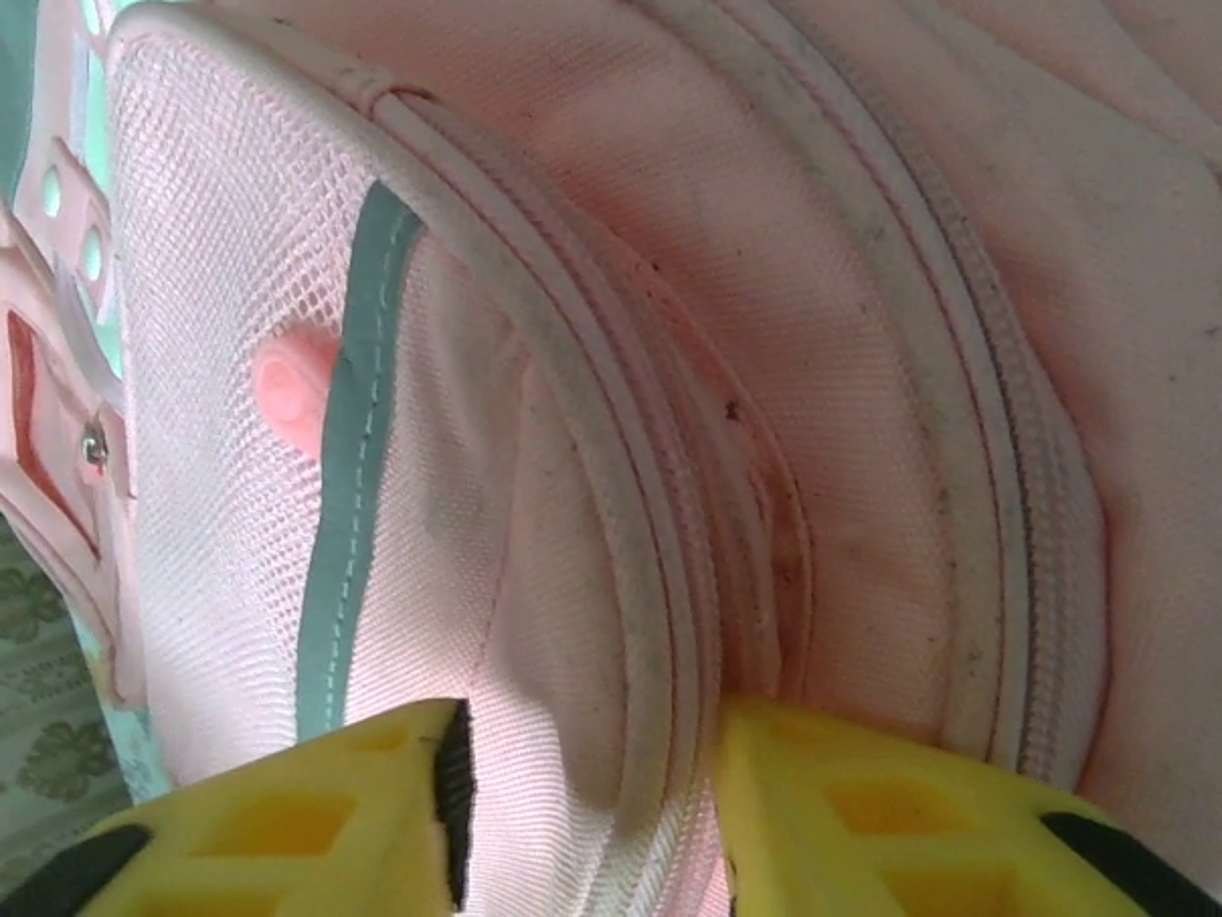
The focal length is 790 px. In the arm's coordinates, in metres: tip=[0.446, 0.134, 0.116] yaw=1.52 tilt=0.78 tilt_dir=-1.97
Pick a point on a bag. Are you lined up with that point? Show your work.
Bag: pixel (640, 330)
Spot straight below the gripper: (590, 731)
Error right in the picture ~ 0.004 m
Error up in the picture ~ 0.047 m
Picture right, in the arm's axes = (cos(yaw), sin(yaw)) = (cos(1.52), sin(1.52)) = (0.051, 0.999)
Picture up, in the arm's axes = (-sin(yaw), cos(yaw)) = (-0.999, 0.051)
Move = error right * picture right + error up * picture up = 0.004 * (0.051, 0.999) + 0.047 * (-0.999, 0.051) = (-0.047, 0.006) m
Target = tip + move = (0.446, 0.134) + (-0.047, 0.006) = (0.399, 0.140) m
Distance to move = sqrt((-0.047)**2 + 0.006**2) = 0.047 m
Lined up (within 0.02 m)? 0.047 >= 0.02, so no
